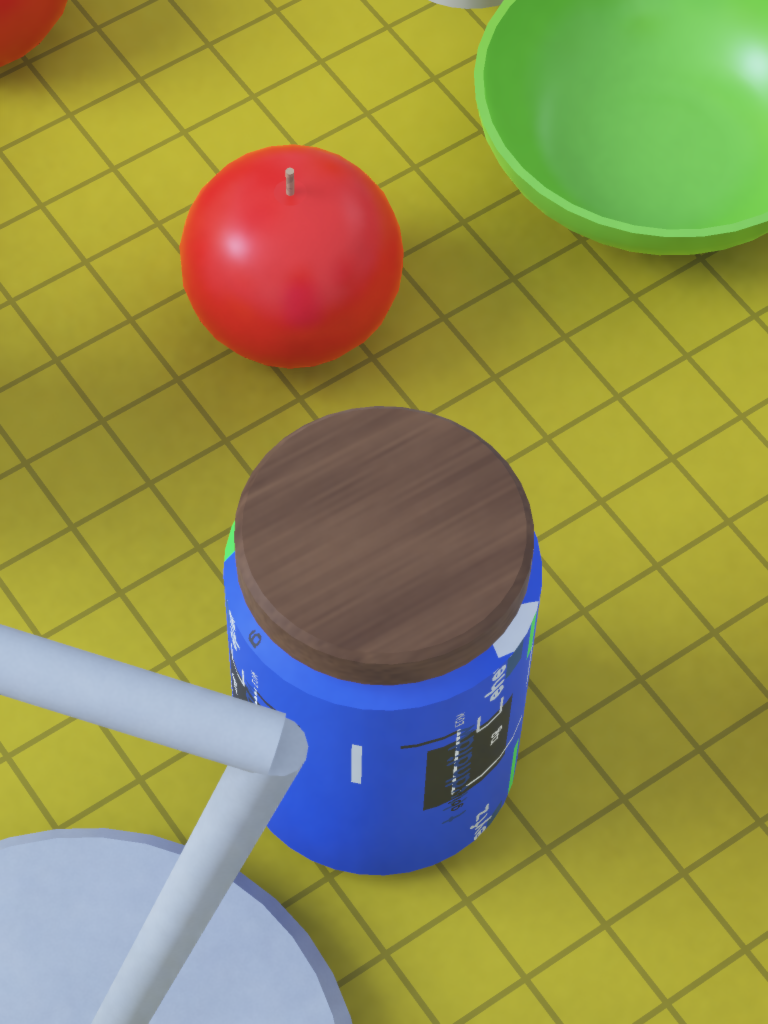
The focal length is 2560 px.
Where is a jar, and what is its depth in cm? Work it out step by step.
Position in the image: (386, 631)
Opposite edges: (228, 640), (533, 640)
Size in pixels = 533 - 228 = 305 px
True size ~ 7.7 cm
Depth = focal length * true size / size in pixels = 2560 * 7.7 / 305 = 64.6 cm
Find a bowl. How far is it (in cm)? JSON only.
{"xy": [633, 117], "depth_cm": 85.8}
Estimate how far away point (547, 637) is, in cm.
75.9
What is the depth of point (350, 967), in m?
0.705
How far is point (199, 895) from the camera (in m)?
0.515
